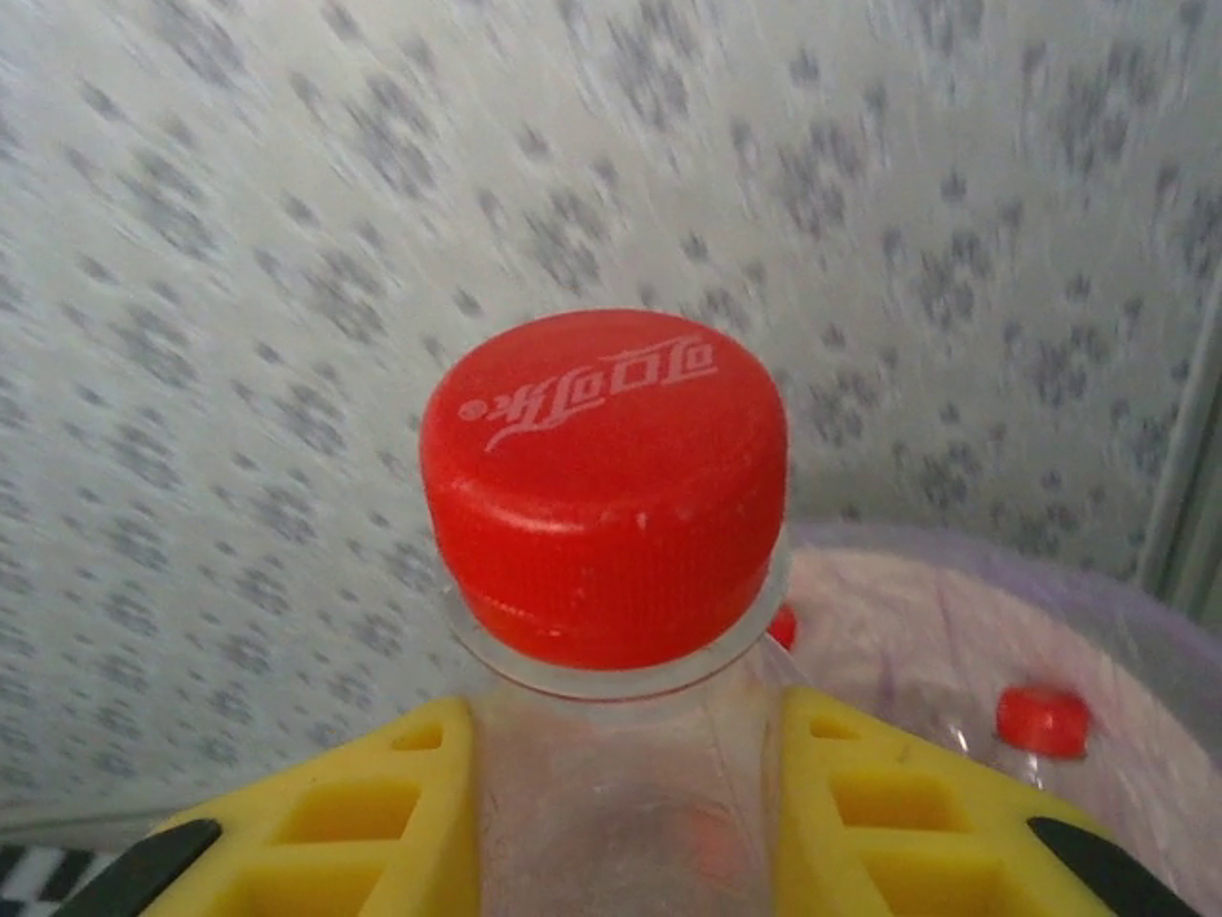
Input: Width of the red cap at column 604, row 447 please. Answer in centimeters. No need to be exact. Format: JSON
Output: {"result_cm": 3}
